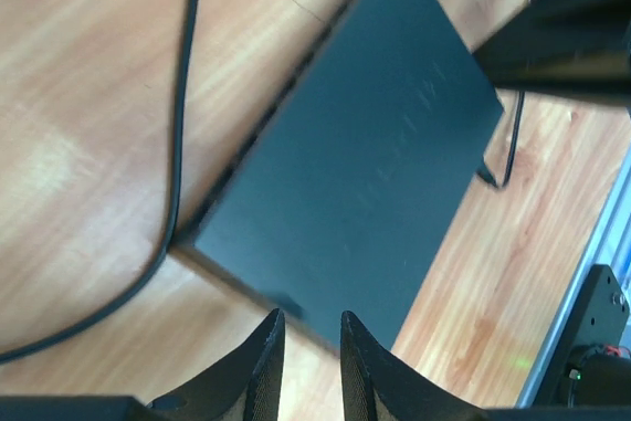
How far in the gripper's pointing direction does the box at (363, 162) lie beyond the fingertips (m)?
Approx. 0.064 metres.
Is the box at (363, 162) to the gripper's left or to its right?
From what I can see, right.
